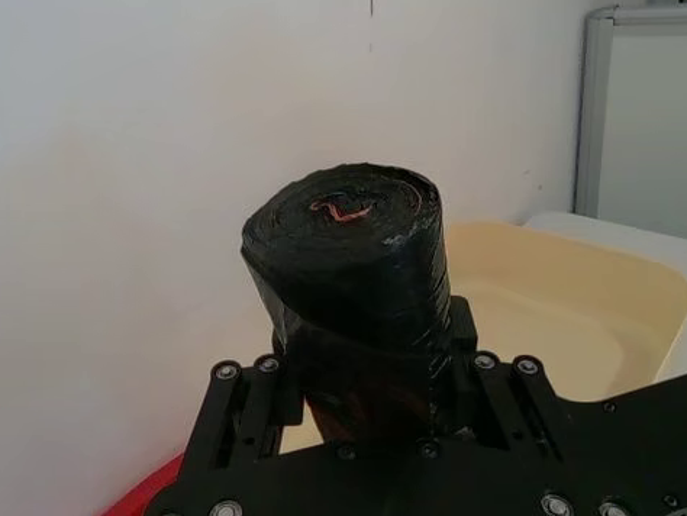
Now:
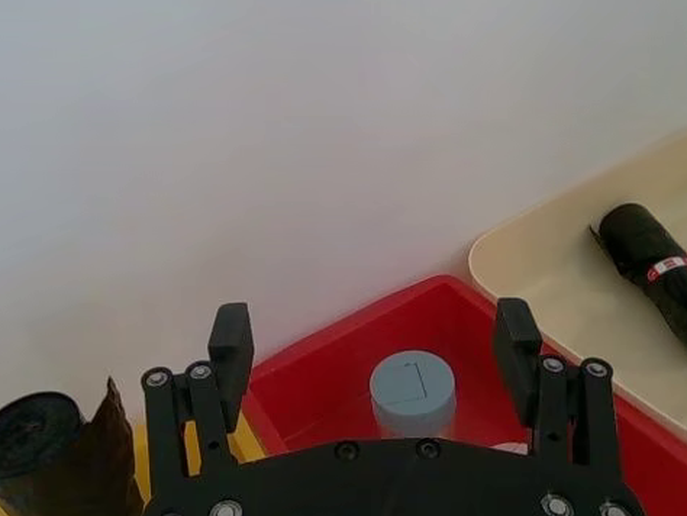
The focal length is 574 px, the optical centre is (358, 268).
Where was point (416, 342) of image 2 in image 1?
hidden
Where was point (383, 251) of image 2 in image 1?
[134, 432]
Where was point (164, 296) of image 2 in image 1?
out of view
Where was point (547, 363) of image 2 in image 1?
on the gripper
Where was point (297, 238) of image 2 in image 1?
[20, 452]
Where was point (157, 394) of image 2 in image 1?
on the gripper
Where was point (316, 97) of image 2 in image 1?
[10, 305]
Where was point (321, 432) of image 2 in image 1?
out of view
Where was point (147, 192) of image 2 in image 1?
out of view
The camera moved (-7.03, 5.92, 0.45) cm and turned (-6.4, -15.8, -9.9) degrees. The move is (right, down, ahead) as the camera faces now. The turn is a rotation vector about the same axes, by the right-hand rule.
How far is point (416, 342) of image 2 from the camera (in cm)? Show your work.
Match in image 1: hidden, so can't triangulate
Depth by eye ≈ 43.9 cm
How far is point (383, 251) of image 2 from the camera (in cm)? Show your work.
Match in image 1: (134, 432)
Lens distortion: small
Without the rotation = (134, 432) rotated by (6.4, 15.8, 9.9) degrees = (288, 332)
Parallax in x = 288 - 383 = -95 px
Pixels from centre = 288 - 358 = -70 px
Depth = (focal length × move right - pixels from centre × move ahead) / parallax = (574 × (-7.03) - (-70) × 0.45) / (-95) = (-4035.22 - (-31.5)) / (-95) = -4003.72 / (-95) = 42.1 cm
